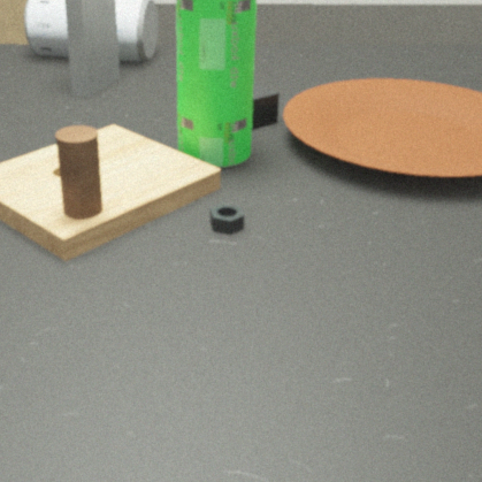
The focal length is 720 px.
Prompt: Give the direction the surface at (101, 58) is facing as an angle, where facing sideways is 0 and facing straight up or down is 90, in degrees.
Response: 0°

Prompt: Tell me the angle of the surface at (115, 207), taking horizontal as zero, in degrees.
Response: 1°

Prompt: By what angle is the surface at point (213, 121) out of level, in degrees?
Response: 90°

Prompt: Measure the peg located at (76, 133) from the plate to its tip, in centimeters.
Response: 4.9 centimeters

